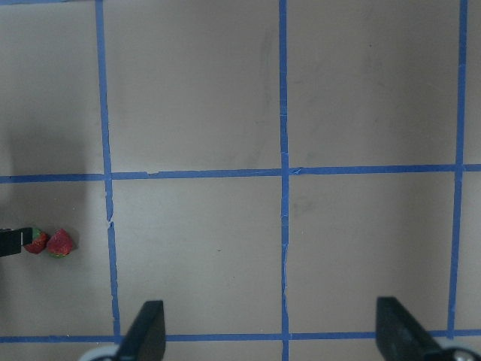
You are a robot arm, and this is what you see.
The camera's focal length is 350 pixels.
[request] Relative to where the hand is now, is the strawberry near x=37, y=246 left or right?
[reply] left
[request] Along the gripper's axis, how far is the strawberry near x=37, y=246 ahead of the jaws (m)? Leave out the unit.
[reply] 0.297
